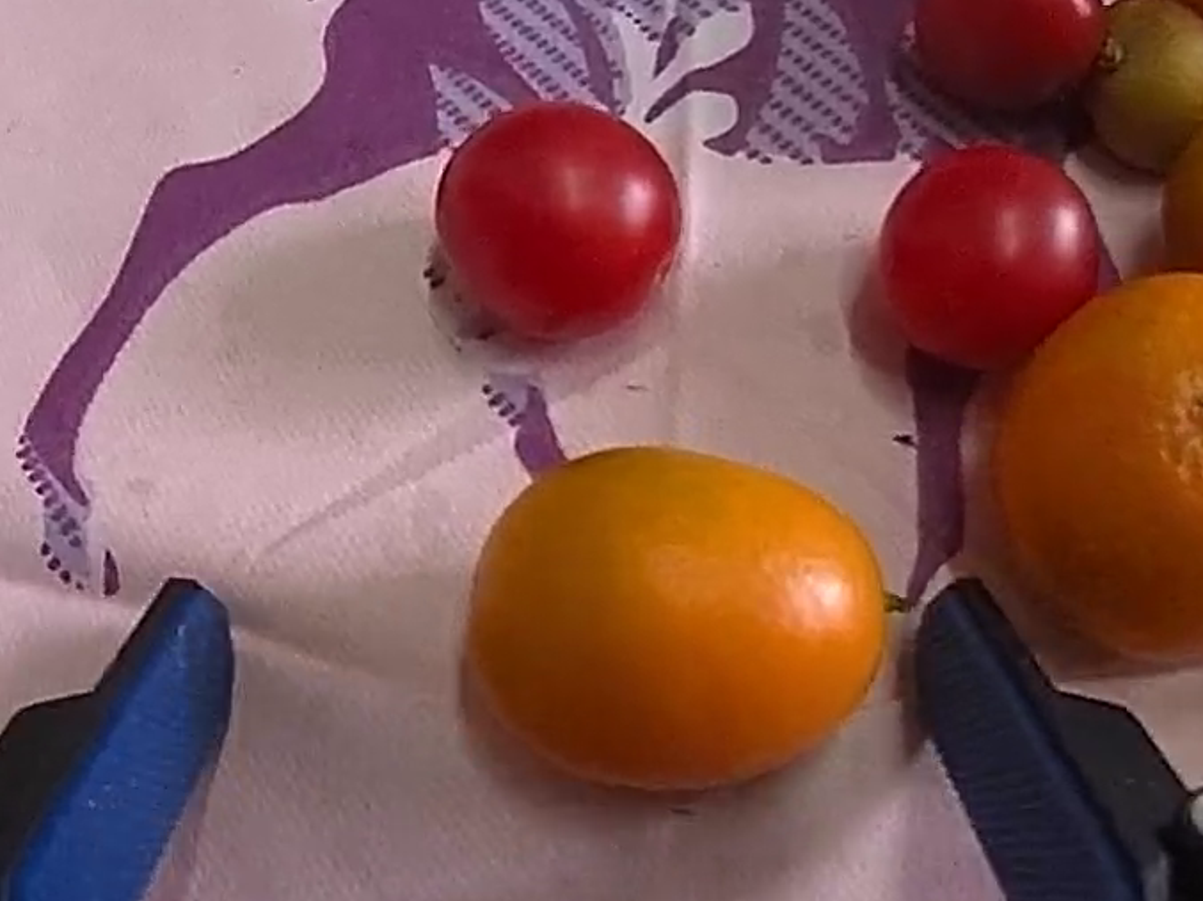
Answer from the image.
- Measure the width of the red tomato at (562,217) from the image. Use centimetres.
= 2.9
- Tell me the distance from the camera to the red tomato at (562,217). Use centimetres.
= 12.6
